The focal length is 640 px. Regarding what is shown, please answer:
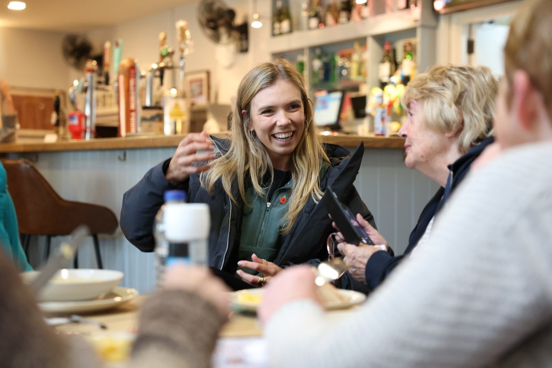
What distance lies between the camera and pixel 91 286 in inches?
41.2

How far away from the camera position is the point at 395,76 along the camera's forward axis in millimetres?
4980

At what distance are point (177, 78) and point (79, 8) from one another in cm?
143

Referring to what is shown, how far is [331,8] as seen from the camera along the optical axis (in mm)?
5621

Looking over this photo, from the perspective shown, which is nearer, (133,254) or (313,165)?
(313,165)

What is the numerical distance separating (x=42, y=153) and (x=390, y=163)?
7.26 ft

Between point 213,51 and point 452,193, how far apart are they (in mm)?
6076

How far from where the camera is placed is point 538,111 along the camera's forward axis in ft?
2.19

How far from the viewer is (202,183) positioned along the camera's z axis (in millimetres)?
2051

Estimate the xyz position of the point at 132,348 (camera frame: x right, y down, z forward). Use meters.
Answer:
(-0.14, 0.17, 0.64)

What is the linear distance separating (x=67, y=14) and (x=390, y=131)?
587cm

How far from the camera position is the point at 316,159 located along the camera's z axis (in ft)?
6.94

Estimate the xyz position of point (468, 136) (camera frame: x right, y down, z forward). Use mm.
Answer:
(495, -123, 1643)

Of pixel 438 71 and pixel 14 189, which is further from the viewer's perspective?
pixel 14 189

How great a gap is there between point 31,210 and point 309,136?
183 centimetres

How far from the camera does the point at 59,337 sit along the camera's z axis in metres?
0.65

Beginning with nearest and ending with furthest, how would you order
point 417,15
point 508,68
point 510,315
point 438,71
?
point 510,315 → point 508,68 → point 438,71 → point 417,15

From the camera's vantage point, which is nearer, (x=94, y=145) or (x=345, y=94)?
(x=94, y=145)

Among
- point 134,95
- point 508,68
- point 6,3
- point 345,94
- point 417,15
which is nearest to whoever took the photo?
point 508,68

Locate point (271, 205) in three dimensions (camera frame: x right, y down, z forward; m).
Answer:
(-0.01, 0.07, 2.07)

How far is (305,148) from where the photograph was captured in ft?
7.04

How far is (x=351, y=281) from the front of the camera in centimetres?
188

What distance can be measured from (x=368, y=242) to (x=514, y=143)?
0.85m
